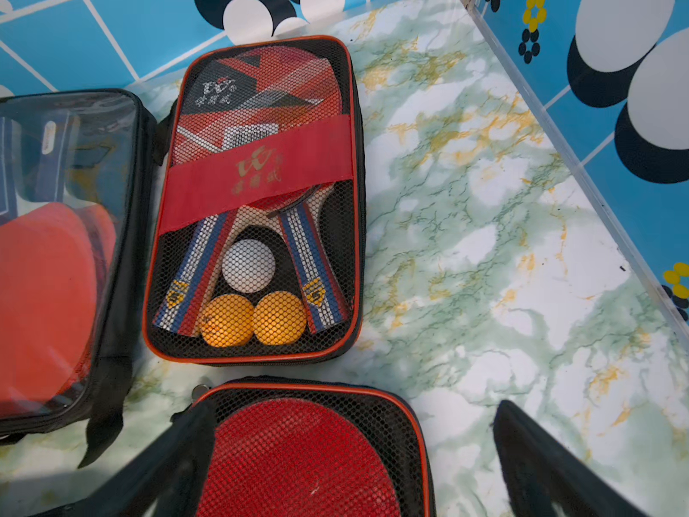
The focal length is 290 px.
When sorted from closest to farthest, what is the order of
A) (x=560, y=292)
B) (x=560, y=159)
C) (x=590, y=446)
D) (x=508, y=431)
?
(x=508, y=431) < (x=590, y=446) < (x=560, y=292) < (x=560, y=159)

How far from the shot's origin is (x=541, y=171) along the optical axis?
0.882ft

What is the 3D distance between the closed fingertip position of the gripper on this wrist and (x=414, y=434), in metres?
0.112

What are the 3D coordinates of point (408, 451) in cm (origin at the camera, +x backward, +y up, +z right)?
(-18.1, -11.2, 3.9)

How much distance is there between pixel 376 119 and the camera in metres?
0.296

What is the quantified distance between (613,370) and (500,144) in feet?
0.648

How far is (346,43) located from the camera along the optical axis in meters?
0.328

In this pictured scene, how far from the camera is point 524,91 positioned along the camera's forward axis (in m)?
0.332

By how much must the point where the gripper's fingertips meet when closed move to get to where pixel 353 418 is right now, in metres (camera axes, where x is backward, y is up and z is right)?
(-0.093, -0.047, 0.006)

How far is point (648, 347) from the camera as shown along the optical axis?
22.2 centimetres

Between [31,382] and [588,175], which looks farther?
[588,175]

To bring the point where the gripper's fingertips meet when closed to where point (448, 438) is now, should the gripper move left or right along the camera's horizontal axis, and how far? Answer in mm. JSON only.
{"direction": "right", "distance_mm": 75}

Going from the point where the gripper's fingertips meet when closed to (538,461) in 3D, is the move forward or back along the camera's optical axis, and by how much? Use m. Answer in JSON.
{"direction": "back", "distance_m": 0.025}

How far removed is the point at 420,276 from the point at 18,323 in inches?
12.83

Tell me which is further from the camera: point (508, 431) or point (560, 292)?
point (560, 292)

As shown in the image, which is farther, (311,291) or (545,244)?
(545,244)

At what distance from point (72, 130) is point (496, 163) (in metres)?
0.412

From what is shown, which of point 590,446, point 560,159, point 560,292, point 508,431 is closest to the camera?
point 508,431

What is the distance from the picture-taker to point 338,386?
196mm

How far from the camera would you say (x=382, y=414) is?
0.189 m

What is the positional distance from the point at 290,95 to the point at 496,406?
29.3 cm

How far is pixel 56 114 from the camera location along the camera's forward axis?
284mm

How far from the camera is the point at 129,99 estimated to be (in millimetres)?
285

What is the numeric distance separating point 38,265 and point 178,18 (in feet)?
0.883

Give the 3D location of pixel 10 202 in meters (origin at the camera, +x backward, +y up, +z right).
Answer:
(-0.261, 0.048, -0.304)

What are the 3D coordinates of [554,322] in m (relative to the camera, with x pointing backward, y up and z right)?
(-0.230, -0.047, 0.166)

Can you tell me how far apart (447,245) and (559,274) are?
92mm
